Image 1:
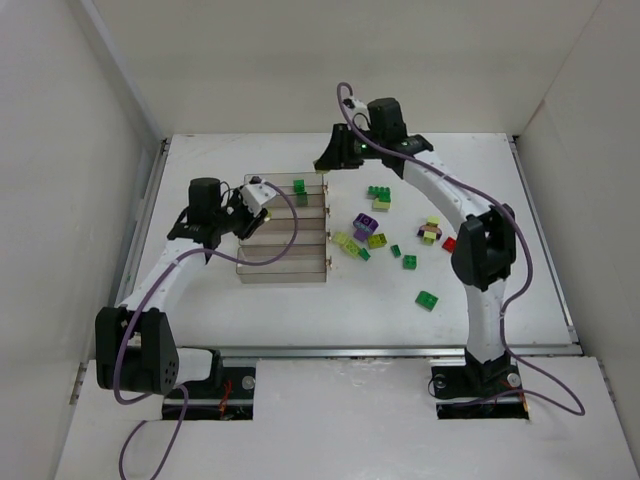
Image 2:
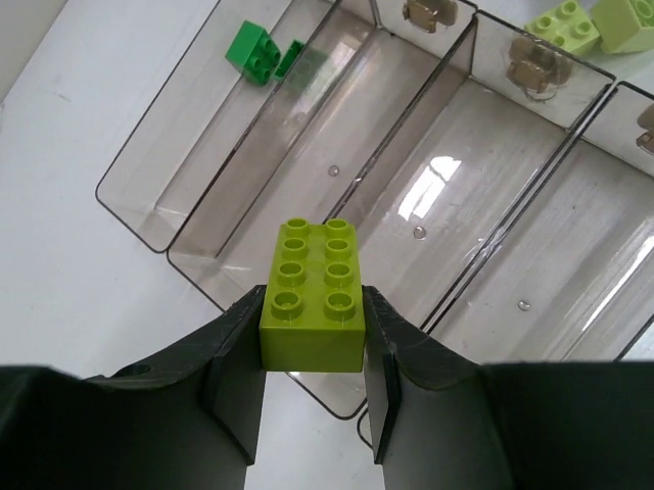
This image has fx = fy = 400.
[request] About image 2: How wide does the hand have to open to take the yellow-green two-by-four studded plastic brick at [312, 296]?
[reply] 3.1 centimetres
